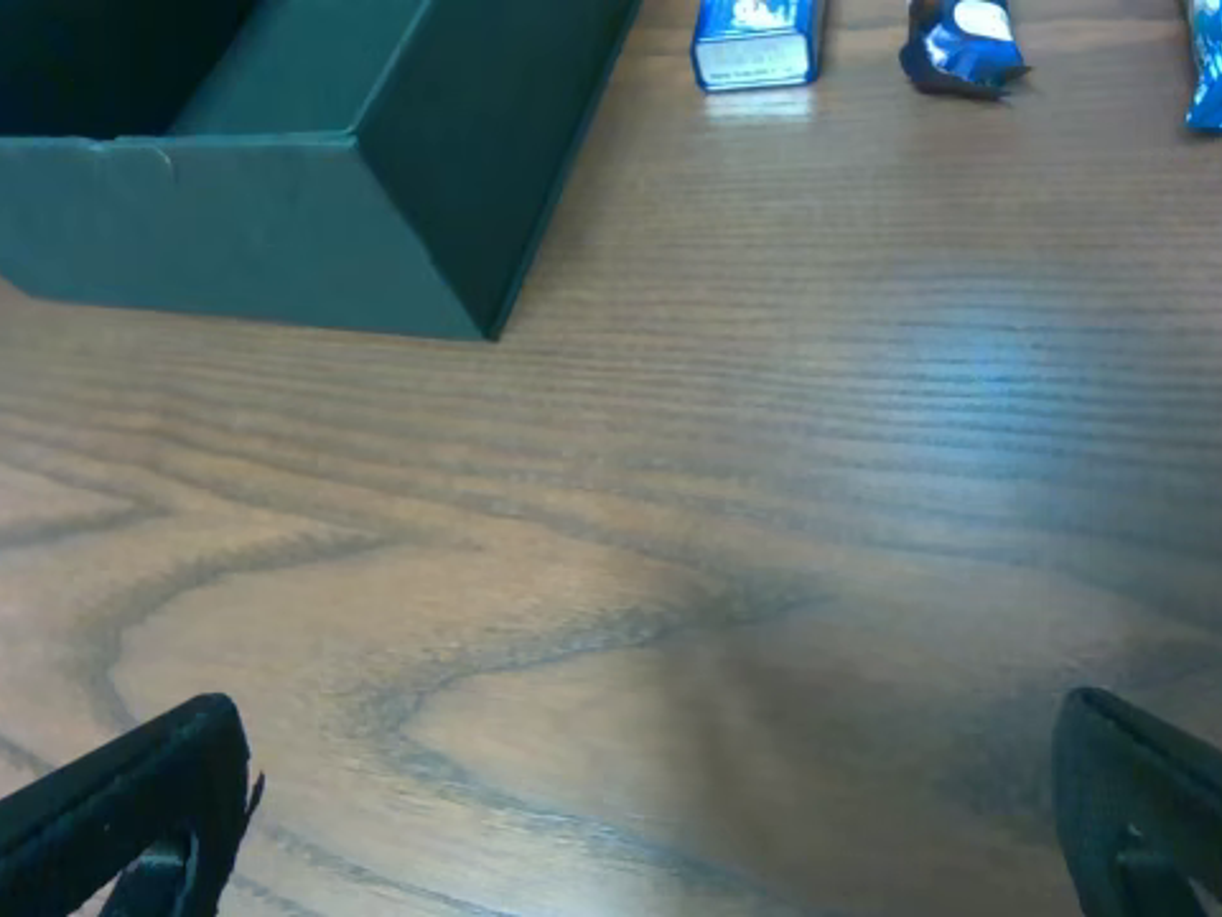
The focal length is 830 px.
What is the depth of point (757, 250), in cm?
24.2
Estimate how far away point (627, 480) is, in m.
0.22
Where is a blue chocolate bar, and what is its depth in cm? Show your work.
Position in the image: (754, 49)
Edges: (693, 45), (818, 45)
Apparent size = 818 - 693 = 125 px
Actual size ≈ 4.0 cm
Depth = focal length * actual size / apparent size = 830 * 4.0 / 125 = 26.6 cm
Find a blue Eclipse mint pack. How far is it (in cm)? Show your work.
Position in the image: (958, 59)
Edges: (902, 49), (1017, 49)
Apparent size = 1017 - 902 = 115 px
Actual size ≈ 3.1 cm
Depth = focal length * actual size / apparent size = 830 * 3.1 / 115 = 22.4 cm
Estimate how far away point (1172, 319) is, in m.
0.20
